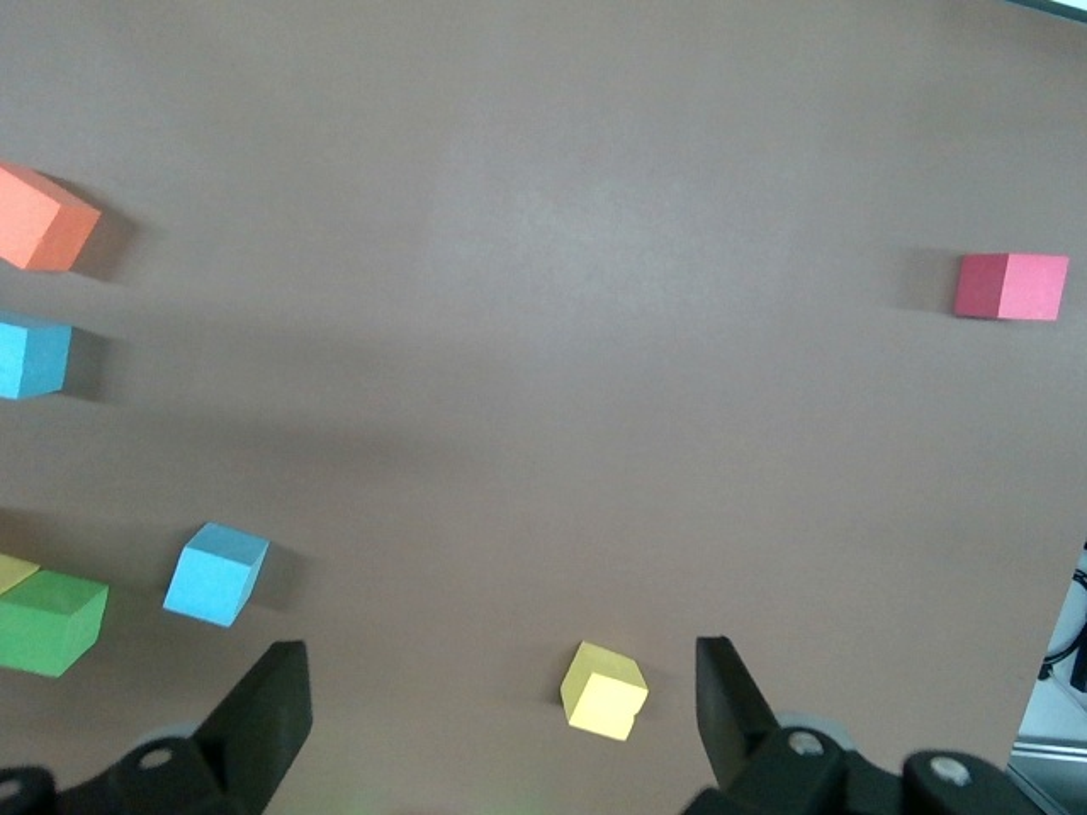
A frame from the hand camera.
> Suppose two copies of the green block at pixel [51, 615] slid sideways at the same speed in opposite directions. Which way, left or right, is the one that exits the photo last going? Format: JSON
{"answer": "right"}
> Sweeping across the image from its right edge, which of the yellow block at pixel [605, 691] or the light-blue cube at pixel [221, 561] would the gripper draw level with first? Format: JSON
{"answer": "the yellow block"}
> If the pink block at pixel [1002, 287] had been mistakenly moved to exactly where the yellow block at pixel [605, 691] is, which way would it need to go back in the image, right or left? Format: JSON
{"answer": "right"}
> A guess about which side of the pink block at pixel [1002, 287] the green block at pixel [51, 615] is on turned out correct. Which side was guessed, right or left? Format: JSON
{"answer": "left"}
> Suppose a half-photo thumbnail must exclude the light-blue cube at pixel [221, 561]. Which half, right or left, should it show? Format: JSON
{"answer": "right"}
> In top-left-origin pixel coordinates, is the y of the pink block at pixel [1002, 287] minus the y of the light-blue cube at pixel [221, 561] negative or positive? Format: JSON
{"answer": "negative"}
